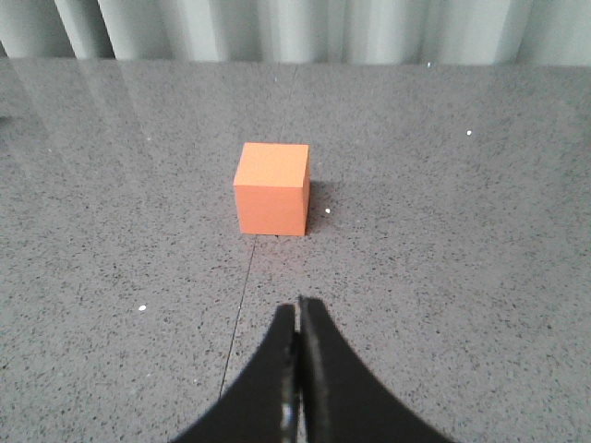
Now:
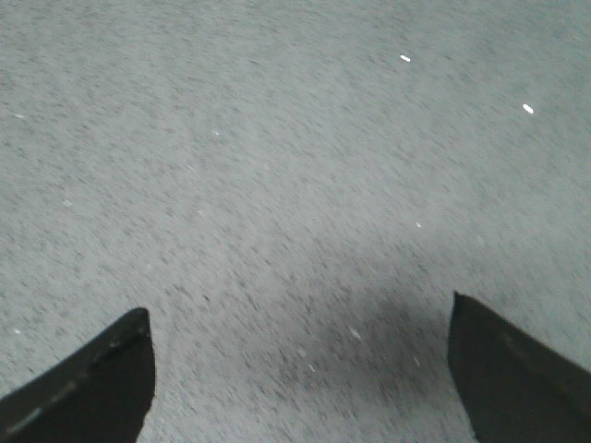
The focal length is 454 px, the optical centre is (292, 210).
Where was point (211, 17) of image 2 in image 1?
[281, 90]
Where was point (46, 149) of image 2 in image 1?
[167, 156]
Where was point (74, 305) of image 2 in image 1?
[180, 236]
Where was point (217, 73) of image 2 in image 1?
[284, 117]
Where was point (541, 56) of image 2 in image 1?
[522, 105]
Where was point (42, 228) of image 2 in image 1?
[160, 195]
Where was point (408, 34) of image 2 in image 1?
[420, 95]
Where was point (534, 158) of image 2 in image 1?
[522, 158]
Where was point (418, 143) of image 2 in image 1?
[432, 151]
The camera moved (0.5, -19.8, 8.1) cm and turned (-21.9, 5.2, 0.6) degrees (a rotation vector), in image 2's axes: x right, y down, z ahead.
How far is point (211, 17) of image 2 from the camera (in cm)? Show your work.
Match in image 1: (281, 90)
Lens distortion: small
Without the rotation = (281, 90) rotated by (21.9, -5.2, -0.6) degrees = (230, -130)
Parallax in y = -130 − 17 = -147 px
Pixels from centre = -130 − 210 = -340 px
Depth = (focal length × move down − pixels from centre × move ahead) ÷ parallax = (454 × (-19.8) − (-340) × 8.1) ÷ (-147) = (-8989.2 − (-2754)) ÷ (-147) = -6235.2 ÷ (-147) = 42.4 cm
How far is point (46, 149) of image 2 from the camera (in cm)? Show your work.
Match in image 1: (167, 156)
Lens distortion: small
Without the rotation = (167, 156) rotated by (21.9, -5.2, -0.6) degrees = (99, -42)
Parallax in y = -42 − 149 = -191 px
Pixels from centre = -42 − 210 = -252 px
Depth = (focal length × move down − pixels from centre × move ahead) ÷ parallax = (454 × (-19.8) − (-252) × 8.1) ÷ (-191) = (-8989.2 − (-2041.2)) ÷ (-191) = -6948 ÷ (-191) = 36.4 cm
